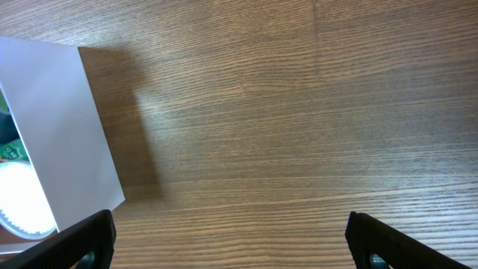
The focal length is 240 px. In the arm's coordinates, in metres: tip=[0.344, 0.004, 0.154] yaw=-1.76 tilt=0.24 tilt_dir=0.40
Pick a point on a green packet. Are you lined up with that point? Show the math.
Green packet: at (12, 149)
Where the gripper would land: (259, 131)
Offset right in the image ≈ -0.215 m
Offset up in the image ≈ -0.008 m
Image right, in the arm's axes = (cos(yaw), sin(yaw)) = (cos(-1.76), sin(-1.76)) = (-0.188, -0.982)
Image up, in the arm's axes = (-sin(yaw), cos(yaw)) = (0.982, -0.188)
Move = offset right × image right + offset up × image up = -0.215 × (-0.188, -0.982) + (-0.008) × (0.982, -0.188) = (0.033, 0.213) m
Goal = tip + move = (0.344, 0.004) + (0.033, 0.213) = (0.377, 0.217) m
Distance to move = √(0.033² + 0.213²) = 0.216 m
Lined up (within 0.02 m)? 0.216 ≥ 0.02, so no
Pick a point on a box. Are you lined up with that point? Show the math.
Box: at (43, 81)
Where the gripper would land: (259, 131)
Offset right in the image ≈ -0.195 m
Offset up in the image ≈ 0.052 m
Image right, in the arm's axes = (cos(yaw), sin(yaw)) = (cos(-1.76), sin(-1.76)) = (-0.188, -0.982)
Image up, in the arm's axes = (-sin(yaw), cos(yaw)) = (0.982, -0.188)
Move = offset right × image right + offset up × image up = -0.195 × (-0.188, -0.982) + 0.052 × (0.982, -0.188) = (0.088, 0.182) m
Goal = tip + move = (0.344, 0.004) + (0.088, 0.182) = (0.432, 0.186) m
Distance to move = √(0.088² + 0.182²) = 0.202 m
Lined up (within 0.02 m)? 0.202 ≥ 0.02, so no
